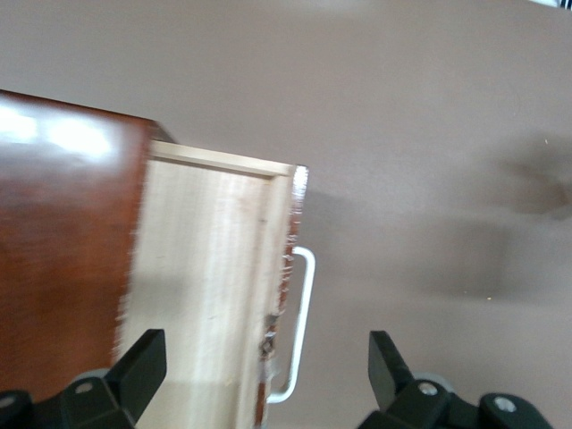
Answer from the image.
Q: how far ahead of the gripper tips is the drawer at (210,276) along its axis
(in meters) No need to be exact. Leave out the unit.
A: 0.19
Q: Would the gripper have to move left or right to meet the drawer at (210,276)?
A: left
